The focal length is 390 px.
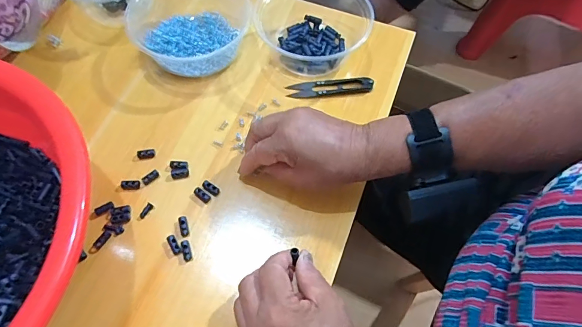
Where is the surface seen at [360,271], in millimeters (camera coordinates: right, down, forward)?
(150, 233, 854)

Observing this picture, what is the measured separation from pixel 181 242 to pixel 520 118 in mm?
321

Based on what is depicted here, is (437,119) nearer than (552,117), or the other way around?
(552,117)

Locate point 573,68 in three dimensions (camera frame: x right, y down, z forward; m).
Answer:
(0.227, -0.076, 0.317)

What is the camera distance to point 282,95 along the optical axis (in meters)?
0.472

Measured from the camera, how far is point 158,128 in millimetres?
447

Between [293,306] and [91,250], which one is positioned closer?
[293,306]

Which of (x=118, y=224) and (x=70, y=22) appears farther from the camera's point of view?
(x=70, y=22)

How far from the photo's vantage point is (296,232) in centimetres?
39.6

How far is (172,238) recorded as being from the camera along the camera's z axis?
38.5cm

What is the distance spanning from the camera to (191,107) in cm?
46.4

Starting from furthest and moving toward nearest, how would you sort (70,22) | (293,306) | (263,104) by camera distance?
(70,22), (263,104), (293,306)

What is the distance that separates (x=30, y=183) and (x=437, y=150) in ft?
1.248

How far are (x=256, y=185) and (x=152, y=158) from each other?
0.119 metres

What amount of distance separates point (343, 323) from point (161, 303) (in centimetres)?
16.7

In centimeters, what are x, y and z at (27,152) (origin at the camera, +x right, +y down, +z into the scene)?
(-26.2, -1.1, 39.1)

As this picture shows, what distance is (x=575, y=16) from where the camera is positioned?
3.039 ft

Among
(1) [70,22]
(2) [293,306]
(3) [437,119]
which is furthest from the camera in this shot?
(1) [70,22]

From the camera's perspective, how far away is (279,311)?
299 mm

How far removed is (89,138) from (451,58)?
1.056m

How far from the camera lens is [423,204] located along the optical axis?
0.361m

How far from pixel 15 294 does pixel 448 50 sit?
47.10 inches

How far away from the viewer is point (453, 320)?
0.330 metres
